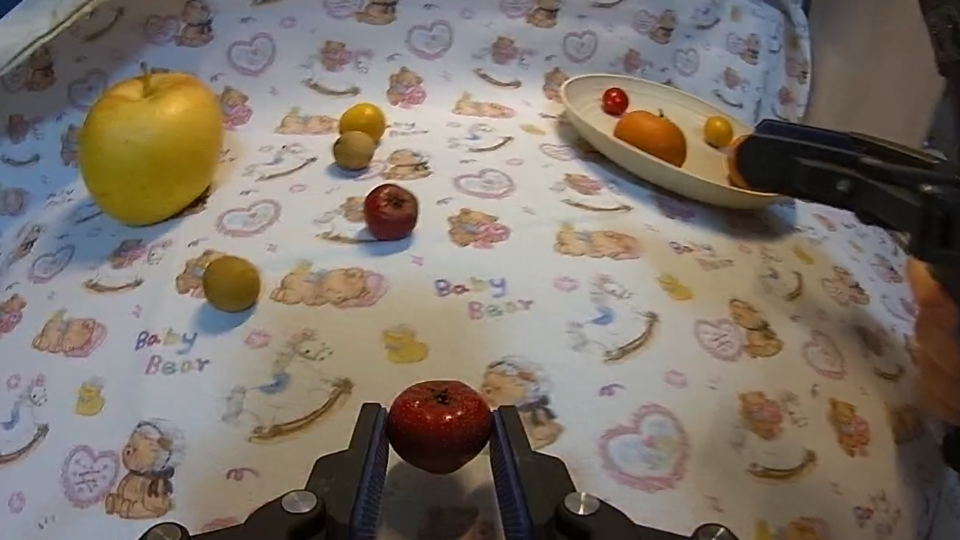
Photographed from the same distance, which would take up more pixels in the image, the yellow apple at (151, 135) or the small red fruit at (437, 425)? the yellow apple
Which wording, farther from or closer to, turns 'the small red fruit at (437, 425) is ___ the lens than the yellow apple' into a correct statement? closer to
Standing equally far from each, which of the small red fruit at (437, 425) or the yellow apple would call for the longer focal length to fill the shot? the small red fruit
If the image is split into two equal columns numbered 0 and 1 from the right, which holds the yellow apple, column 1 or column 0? column 1
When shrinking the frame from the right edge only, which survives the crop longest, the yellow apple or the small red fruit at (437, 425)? the yellow apple
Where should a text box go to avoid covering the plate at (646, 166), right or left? left
